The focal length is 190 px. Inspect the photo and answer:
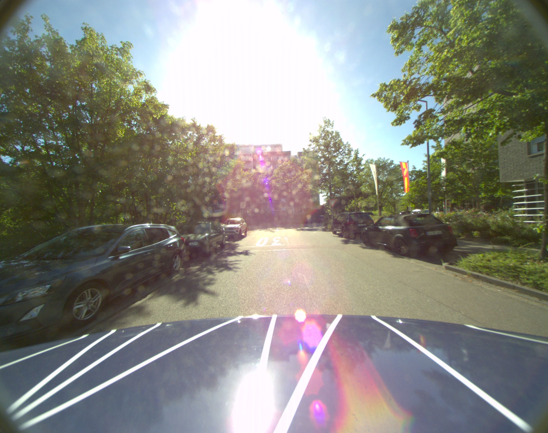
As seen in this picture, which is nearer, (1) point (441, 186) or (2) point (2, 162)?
(2) point (2, 162)

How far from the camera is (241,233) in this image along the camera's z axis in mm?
15024

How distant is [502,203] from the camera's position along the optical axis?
54.5 metres

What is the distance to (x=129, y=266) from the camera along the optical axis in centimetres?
383

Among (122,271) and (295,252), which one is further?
(295,252)

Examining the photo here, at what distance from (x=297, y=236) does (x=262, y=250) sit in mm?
6093

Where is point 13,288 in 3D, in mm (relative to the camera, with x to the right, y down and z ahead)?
(-3419, 906, 2515)

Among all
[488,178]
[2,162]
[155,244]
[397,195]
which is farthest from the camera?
[397,195]

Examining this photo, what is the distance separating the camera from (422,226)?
6.74 meters

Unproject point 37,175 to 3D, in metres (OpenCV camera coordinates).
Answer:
(-8.97, -1.63, 7.25)

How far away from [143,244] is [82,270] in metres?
1.34

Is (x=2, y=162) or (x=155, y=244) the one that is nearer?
(x=155, y=244)

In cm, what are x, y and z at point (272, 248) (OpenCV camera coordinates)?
(-14, 154, 999)

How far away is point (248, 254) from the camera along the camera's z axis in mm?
8690

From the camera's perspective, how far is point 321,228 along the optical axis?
2191cm

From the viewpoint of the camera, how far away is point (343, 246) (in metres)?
9.89

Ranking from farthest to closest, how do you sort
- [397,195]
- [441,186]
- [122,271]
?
[397,195] → [441,186] → [122,271]

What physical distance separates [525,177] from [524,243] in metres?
5.31

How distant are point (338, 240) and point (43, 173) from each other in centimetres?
1408

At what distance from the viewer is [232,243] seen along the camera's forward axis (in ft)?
41.6

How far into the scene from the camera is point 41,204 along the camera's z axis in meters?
7.38

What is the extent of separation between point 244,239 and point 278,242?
3.54 meters

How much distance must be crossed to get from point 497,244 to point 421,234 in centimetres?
377
